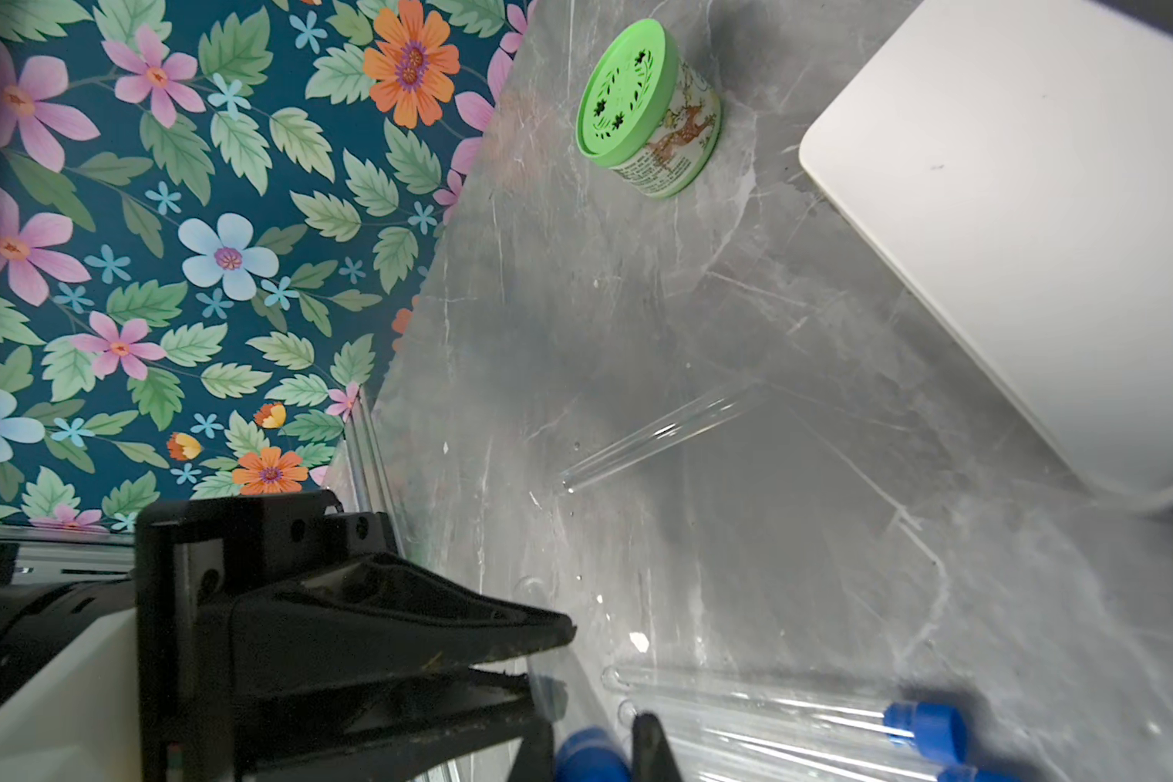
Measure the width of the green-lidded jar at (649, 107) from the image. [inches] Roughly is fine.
3 in
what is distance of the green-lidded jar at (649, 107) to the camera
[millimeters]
257 mm
